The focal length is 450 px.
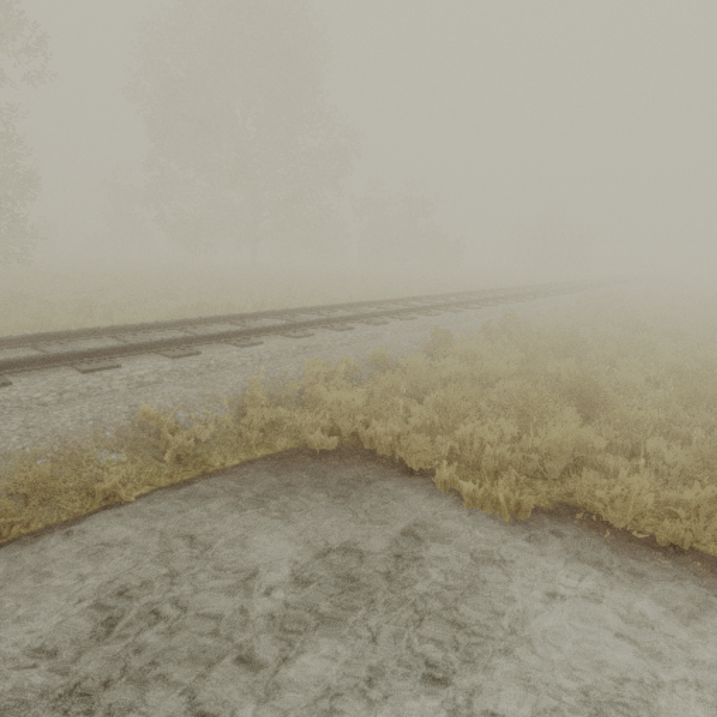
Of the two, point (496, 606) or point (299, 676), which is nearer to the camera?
point (299, 676)

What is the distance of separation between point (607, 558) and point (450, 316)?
938 cm

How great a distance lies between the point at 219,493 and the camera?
4702 mm

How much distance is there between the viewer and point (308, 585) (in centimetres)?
348

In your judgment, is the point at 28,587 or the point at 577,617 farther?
the point at 28,587

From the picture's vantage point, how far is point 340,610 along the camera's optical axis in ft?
10.6

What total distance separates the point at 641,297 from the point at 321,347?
23293mm

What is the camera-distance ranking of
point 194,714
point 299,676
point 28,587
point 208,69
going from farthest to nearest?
point 208,69
point 28,587
point 299,676
point 194,714

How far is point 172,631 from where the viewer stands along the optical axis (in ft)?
10.0

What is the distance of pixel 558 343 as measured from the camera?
1038 centimetres

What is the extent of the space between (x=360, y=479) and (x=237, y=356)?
3507 mm

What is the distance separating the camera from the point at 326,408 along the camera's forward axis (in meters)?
5.95

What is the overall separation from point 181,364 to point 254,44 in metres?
25.8

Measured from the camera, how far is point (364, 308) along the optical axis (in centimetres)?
1360

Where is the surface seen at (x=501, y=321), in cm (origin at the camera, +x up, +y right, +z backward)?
(95, 379, -1178)

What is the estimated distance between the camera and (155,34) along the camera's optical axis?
29293mm

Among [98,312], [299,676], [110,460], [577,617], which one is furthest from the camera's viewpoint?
[98,312]

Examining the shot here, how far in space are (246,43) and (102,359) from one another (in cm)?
2626

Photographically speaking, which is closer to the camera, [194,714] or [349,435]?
[194,714]

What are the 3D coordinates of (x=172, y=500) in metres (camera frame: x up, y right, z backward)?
(-1.45, -1.86, -4.57)

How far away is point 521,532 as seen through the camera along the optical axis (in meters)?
4.09

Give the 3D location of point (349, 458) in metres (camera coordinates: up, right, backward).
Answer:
(-1.24, -0.10, -5.49)
